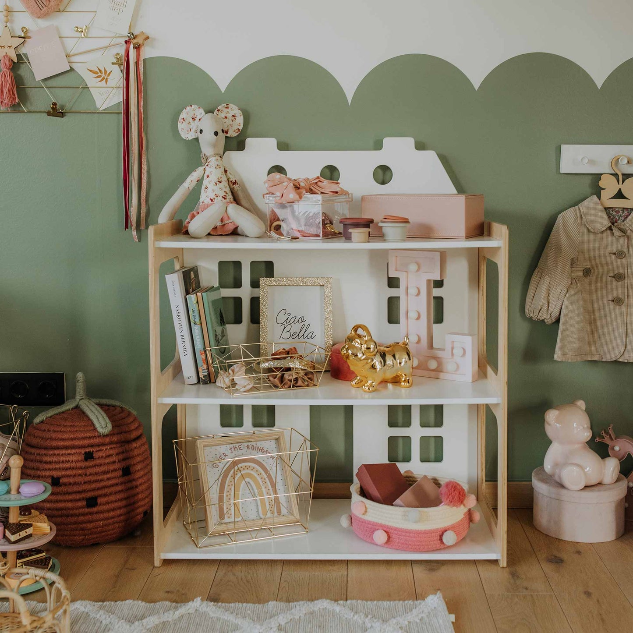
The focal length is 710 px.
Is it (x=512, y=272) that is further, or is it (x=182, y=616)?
(x=512, y=272)

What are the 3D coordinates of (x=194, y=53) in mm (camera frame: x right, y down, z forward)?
(-331, -717, 1937)

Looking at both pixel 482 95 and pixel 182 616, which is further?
pixel 482 95

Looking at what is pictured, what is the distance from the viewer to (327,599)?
160 centimetres

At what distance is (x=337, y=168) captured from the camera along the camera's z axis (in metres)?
1.96

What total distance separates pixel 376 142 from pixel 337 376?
2.14 ft

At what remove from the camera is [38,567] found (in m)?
1.67

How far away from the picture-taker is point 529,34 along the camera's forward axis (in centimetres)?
191

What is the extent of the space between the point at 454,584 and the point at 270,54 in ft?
4.73

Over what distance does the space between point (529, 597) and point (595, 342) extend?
735mm

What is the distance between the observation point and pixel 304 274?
79.2 inches

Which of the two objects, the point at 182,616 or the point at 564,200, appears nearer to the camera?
the point at 182,616

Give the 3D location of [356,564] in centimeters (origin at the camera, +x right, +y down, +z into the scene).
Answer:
(10, 62, 178)

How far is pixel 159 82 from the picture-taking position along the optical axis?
1.95m

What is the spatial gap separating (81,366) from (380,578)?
3.41 ft

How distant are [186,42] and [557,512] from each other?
1617 mm

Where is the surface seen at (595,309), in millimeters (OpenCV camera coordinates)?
(776, -18, 1982)

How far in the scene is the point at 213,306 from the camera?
1.87 m

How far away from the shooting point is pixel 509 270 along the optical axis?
2002mm

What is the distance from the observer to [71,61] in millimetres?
1948

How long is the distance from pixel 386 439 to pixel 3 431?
3.67 ft
